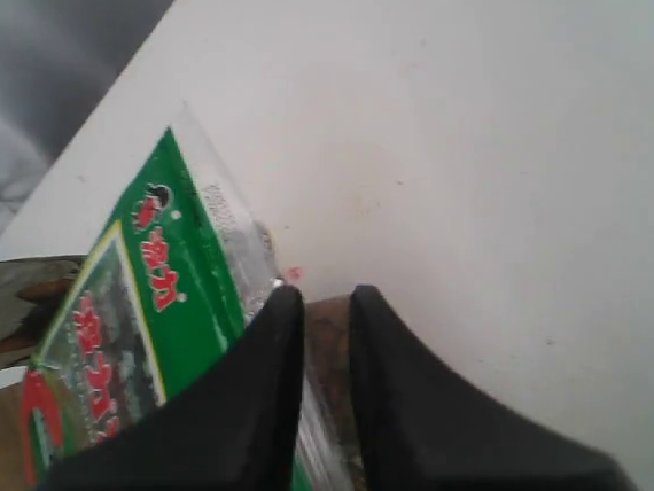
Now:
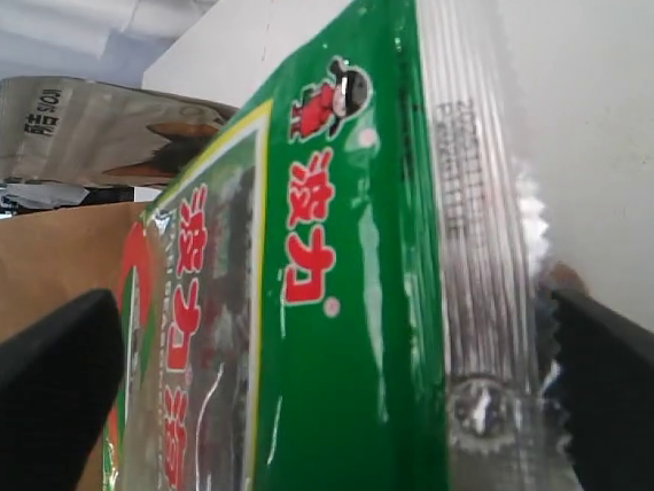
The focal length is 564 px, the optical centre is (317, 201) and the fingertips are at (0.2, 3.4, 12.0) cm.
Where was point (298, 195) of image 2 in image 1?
[149, 256]
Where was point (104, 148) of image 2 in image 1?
out of view
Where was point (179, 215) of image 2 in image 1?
[72, 323]
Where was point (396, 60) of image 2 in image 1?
[179, 176]
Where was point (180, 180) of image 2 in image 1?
[64, 304]
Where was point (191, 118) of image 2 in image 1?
[52, 275]
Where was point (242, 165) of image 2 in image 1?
[109, 269]
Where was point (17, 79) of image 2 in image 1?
out of view
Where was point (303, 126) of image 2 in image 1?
[141, 223]
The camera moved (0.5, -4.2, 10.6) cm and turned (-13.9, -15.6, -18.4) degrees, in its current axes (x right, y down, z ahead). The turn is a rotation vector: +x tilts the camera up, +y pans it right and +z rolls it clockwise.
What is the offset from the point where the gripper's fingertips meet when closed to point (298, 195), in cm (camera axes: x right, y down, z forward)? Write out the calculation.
Match in image 1: (149, 256)
Lens distortion: small
Without the rotation = (149, 256) rotated by (13.9, 15.6, 18.4) degrees = (318, 90)
Parallax in y = 90 - 195 = -105 px
Pixels from centre = 90 - 201 = -111 px
Depth = (focal length · move down - pixels from centre · move ahead) / parallax = (564 · (-4.2) - (-111) · 10.6) / (-105) = (-2368.8 - (-1176.6)) / (-105) = -1192.2 / (-105) = 11.4 cm
Right of the camera = (x - centre x) · depth / focal length = (298 - 317) · 11.4 / 564 = -0.4 cm
Down from the camera = (y - centre y) · depth / focal length = (195 - 201) · 11.4 / 564 = -0.1 cm
Offset = (right, down, depth) - fingertips = (-0.4, -0.1, 11.4) - (0.2, 3.4, 12.0) = (-0.6, -3.5, -0.6) cm
Between the fingers? no
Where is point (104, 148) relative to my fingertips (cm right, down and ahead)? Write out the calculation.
Match in image 1: out of view, so can't triangulate
Depth ≈ 30.8 cm
Right of the camera = (x - centre x) · depth / focal length = (104 - 317) · 30.8 / 564 = -11.6 cm
Down from the camera = (y - centre y) · depth / focal length = (148 - 201) · 30.8 / 564 = -2.9 cm
Offset = (right, down, depth) - fingertips = (-11.6, -2.9, 30.8) - (0.2, 3.4, 12.0) = (-11.8, -6.3, 18.8) cm
Between the fingers? no
